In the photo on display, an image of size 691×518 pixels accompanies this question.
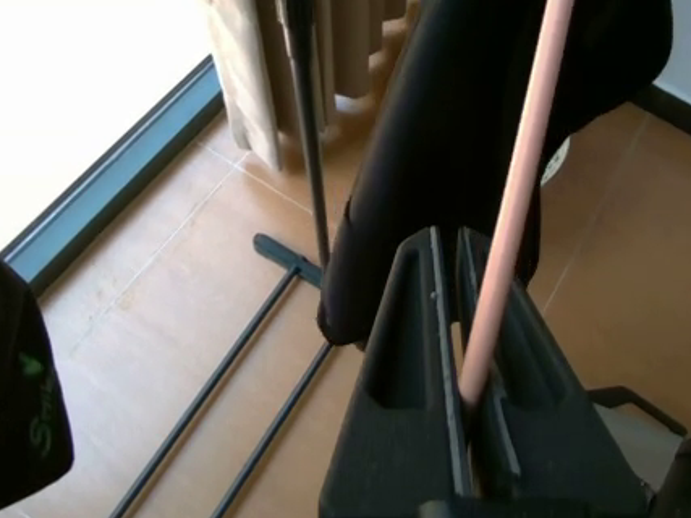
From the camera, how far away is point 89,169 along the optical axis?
127.8 centimetres

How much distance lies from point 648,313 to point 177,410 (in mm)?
1048

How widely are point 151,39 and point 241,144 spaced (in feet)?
1.039

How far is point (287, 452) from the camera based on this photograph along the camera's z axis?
1052 millimetres

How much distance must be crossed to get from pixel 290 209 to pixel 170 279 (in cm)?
30.5

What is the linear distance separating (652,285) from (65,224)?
133.7 cm

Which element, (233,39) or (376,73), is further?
(376,73)

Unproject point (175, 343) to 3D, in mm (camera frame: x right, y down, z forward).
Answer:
(-352, 179, 1149)

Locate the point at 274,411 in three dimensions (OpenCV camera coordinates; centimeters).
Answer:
(-14.2, 30.9, 108.2)

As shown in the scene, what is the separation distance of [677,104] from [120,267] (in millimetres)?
1426

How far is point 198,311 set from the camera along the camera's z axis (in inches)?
46.33

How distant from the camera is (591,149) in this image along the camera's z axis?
1.321 m

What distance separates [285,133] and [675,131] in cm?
103.2

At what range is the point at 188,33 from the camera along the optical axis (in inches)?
53.61

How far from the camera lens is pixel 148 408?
109.8cm

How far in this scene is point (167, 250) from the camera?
123.7 cm

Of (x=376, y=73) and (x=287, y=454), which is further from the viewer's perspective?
(x=376, y=73)

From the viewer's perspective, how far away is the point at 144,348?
1.148 meters

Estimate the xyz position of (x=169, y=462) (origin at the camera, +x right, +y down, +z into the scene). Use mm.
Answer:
(-338, 393, 1053)

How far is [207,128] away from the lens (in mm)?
1355
